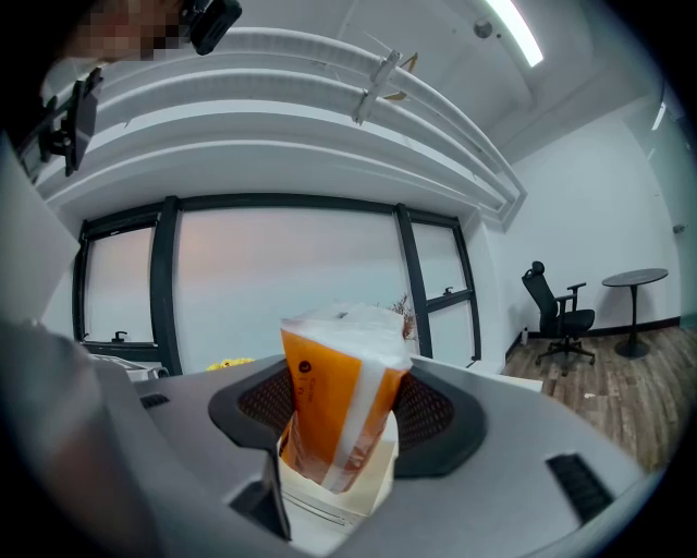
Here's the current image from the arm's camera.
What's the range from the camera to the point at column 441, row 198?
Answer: Approx. 1.272 m
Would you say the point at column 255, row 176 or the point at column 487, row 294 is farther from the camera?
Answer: The point at column 487, row 294
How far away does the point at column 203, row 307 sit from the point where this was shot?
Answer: Approx. 0.729 m
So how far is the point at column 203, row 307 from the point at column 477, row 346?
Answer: Approx. 2.476 m
